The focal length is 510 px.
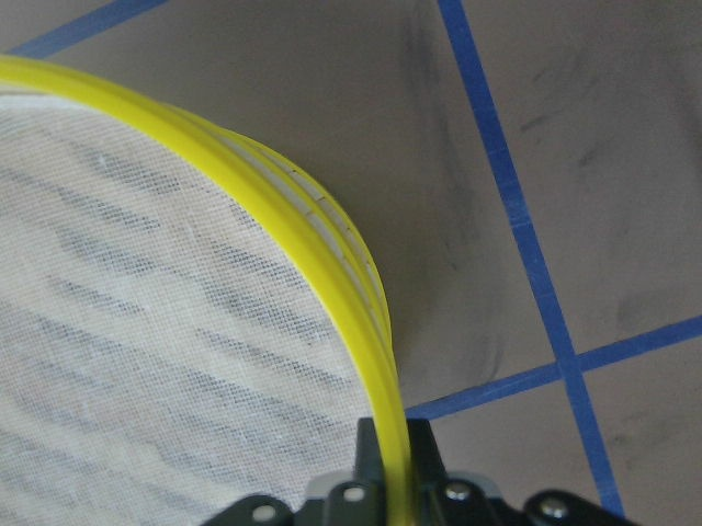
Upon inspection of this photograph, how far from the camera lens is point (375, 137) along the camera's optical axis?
0.787 ft

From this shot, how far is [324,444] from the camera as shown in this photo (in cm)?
17.4

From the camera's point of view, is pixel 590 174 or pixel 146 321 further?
pixel 590 174

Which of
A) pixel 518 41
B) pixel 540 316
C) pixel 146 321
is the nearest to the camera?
pixel 146 321

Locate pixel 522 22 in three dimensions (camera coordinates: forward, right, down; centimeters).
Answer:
(22.7, 7.4, -10.6)

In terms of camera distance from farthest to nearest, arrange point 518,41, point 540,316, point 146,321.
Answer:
point 540,316 → point 518,41 → point 146,321

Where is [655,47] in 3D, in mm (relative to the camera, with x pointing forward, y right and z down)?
(225, 133, -95)

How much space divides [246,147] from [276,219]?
3.4 cm

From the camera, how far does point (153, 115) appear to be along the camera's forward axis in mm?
125

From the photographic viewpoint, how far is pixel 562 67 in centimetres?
22.9

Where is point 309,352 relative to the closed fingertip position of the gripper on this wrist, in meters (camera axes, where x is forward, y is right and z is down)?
(0.010, -0.027, -0.029)

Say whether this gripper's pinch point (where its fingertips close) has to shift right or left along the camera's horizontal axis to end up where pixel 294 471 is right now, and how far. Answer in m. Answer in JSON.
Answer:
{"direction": "left", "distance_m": 0.033}

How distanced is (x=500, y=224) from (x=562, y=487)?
0.14 m

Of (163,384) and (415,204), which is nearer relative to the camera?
(163,384)

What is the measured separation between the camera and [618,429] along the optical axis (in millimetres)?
258

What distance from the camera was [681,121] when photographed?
0.753 ft

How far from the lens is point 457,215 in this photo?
24.4 cm

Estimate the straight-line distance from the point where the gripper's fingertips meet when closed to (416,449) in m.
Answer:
0.03

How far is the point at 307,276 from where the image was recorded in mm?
127

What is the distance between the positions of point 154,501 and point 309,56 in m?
0.20

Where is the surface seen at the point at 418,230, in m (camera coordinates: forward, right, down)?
(0.247, 0.030, -0.014)

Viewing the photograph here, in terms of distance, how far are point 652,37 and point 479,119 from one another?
82 mm

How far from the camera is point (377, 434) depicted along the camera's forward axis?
0.13m

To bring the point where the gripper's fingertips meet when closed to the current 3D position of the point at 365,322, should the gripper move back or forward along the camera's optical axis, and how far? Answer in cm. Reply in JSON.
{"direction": "back", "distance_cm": 2.9}

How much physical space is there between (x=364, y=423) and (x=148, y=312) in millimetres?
82

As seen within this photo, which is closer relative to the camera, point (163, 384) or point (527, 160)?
point (163, 384)

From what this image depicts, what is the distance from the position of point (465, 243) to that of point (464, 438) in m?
0.10
